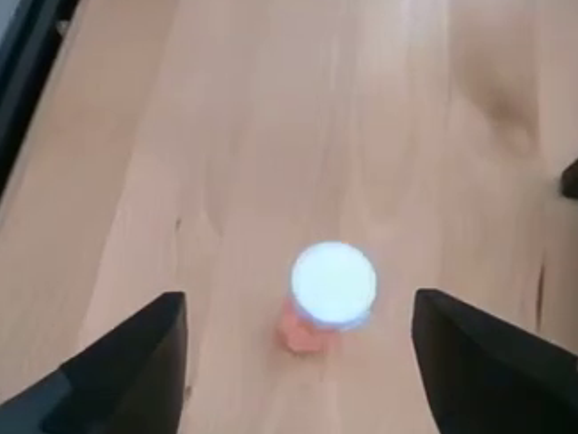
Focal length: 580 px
I need the approach-axis distance from the fingertips to the white cap. [m]
0.065
Figure out whether the white cap lies left or right of the hand.
right
